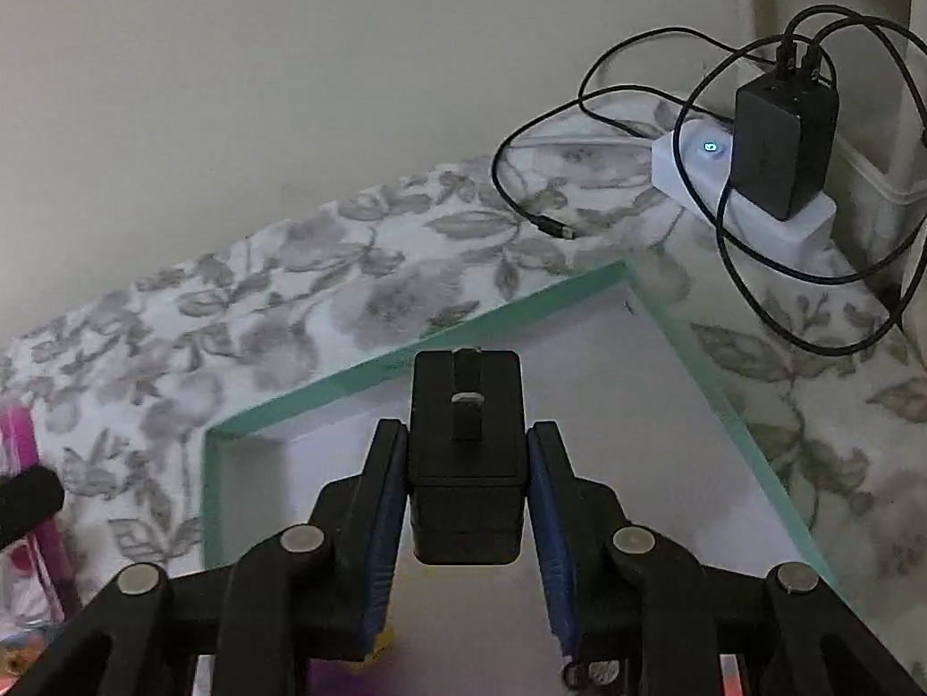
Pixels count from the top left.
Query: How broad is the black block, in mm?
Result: 25 mm.
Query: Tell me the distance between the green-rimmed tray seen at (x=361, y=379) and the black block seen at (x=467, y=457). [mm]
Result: 161 mm.
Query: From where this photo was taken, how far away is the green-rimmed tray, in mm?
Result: 260 mm.
